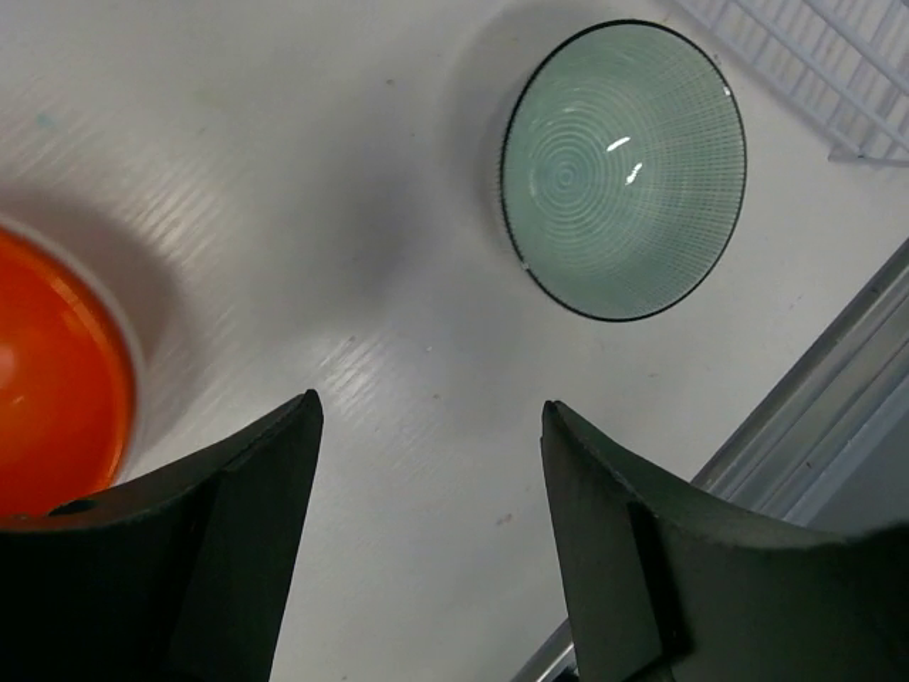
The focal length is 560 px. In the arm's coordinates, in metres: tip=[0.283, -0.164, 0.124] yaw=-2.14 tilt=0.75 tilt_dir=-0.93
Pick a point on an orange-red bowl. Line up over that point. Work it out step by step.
Orange-red bowl: at (50, 399)
Going straight down, the gripper lands at: (364, 338)
Gap right in the image ≈ -0.116 m
Gap up in the image ≈ -0.012 m
Image right, in the arm's axes = (cos(yaw), sin(yaw)) = (cos(-2.14), sin(-2.14)) = (-0.539, -0.842)
Image up, in the arm's axes = (-sin(yaw), cos(yaw)) = (0.842, -0.539)
Move = gap right · image right + gap up · image up = -0.116 · (-0.539, -0.842) + (-0.012) · (0.842, -0.539) = (0.052, 0.104) m
Goal = tip + move = (0.283, -0.164) + (0.052, 0.104) = (0.335, -0.060) m
Length of the move = √(0.052² + 0.104²) = 0.116 m
Lined up before the move (within 0.02 m)? 0.116 ≥ 0.02, so no
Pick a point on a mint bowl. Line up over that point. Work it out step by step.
Mint bowl: at (625, 169)
Going straight down, the gripper lands at: (364, 338)
Gap right in the image ≈ 0.129 m
Gap up in the image ≈ 0.080 m
Image right, in the arm's axes = (cos(yaw), sin(yaw)) = (cos(-2.14), sin(-2.14)) = (-0.539, -0.842)
Image up, in the arm's axes = (-sin(yaw), cos(yaw)) = (0.842, -0.539)
Move = gap right · image right + gap up · image up = 0.129 · (-0.539, -0.842) + 0.080 · (0.842, -0.539) = (-0.002, -0.152) m
Goal = tip + move = (0.283, -0.164) + (-0.002, -0.152) = (0.281, -0.316) m
Length of the move = √((-0.002)² + (-0.152)²) = 0.152 m
Lined up before the move (within 0.02 m)? 0.152 ≥ 0.02, so no
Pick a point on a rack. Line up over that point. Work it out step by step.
Rack: at (838, 64)
Going straight down, the gripper lands at: (364, 338)
Gap right in the image ≈ 0.265 m
Gap up in the image ≈ 0.144 m
Image right, in the arm's axes = (cos(yaw), sin(yaw)) = (cos(-2.14), sin(-2.14)) = (-0.539, -0.842)
Image up, in the arm's axes = (-sin(yaw), cos(yaw)) = (0.842, -0.539)
Move = gap right · image right + gap up · image up = 0.265 · (-0.539, -0.842) + 0.144 · (0.842, -0.539) = (-0.022, -0.301) m
Goal = tip + move = (0.283, -0.164) + (-0.022, -0.301) = (0.261, -0.465) m
Length of the move = √((-0.022)² + (-0.301)²) = 0.302 m
Lined up before the move (within 0.02 m)? 0.302 ≥ 0.02, so no
